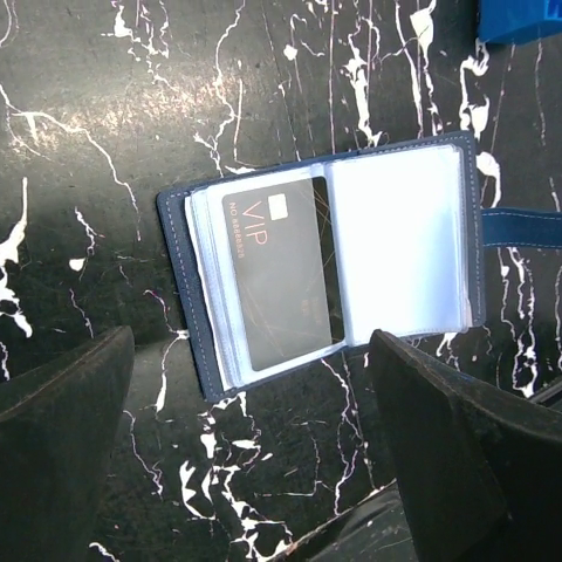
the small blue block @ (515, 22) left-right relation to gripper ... right
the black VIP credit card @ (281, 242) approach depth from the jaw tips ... 7.2 centimeters
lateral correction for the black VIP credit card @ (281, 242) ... right
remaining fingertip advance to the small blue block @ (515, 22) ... 16.6 centimeters
